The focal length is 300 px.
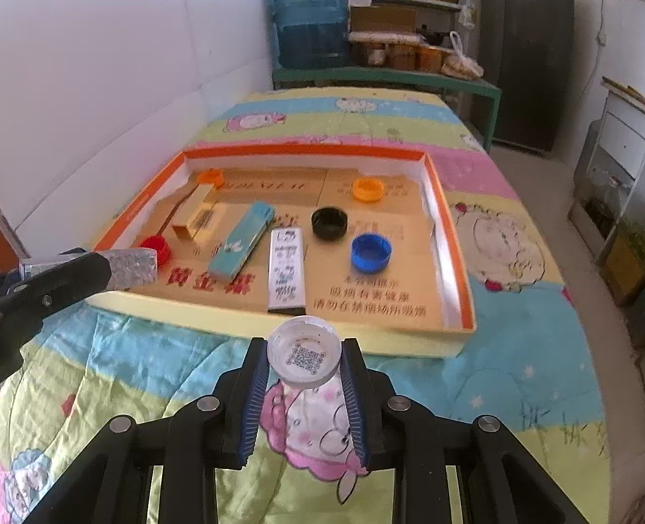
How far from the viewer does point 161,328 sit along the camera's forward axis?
191 millimetres

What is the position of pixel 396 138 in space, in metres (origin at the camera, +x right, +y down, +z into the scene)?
(0.113, -0.185, 0.412)

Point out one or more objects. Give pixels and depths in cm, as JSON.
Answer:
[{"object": "cartoon-print quilt", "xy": [480, 373], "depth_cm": 16.3}, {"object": "box", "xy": [131, 267], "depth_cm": 12.9}, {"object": "white bottle cap", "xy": [305, 356], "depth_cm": 11.6}]

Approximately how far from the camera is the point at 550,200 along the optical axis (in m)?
1.25

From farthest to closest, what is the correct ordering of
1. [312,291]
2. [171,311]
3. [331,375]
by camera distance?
1. [312,291]
2. [171,311]
3. [331,375]

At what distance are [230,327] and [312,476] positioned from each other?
0.10m

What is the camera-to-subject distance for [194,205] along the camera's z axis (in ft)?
0.84

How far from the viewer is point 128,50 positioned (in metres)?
0.27

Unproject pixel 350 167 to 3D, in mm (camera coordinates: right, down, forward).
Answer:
(32, -107, 328)

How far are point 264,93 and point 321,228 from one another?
616 millimetres

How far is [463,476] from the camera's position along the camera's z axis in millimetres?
61

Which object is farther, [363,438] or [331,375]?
[331,375]

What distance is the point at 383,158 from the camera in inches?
12.42

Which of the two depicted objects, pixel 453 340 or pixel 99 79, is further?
pixel 99 79

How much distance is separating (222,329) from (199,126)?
48.0cm

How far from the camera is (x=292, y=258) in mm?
217

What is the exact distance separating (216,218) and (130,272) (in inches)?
5.82

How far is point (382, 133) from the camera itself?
42.7cm
